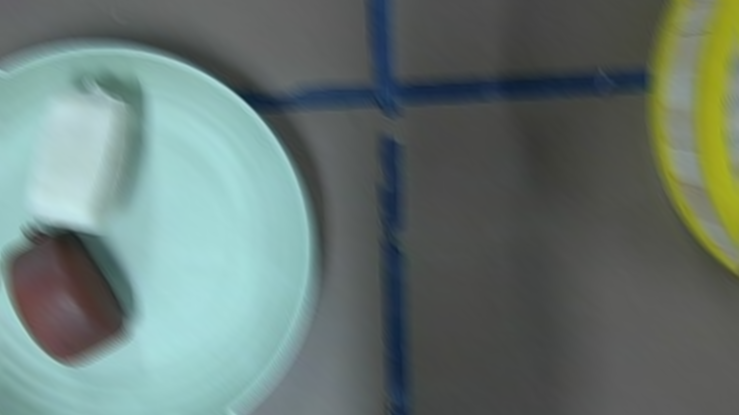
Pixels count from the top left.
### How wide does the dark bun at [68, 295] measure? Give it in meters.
0.043 metres

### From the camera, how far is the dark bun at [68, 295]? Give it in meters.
0.419 metres

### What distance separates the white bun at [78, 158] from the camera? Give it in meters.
0.413 metres

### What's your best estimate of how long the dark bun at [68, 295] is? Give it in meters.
0.062 metres

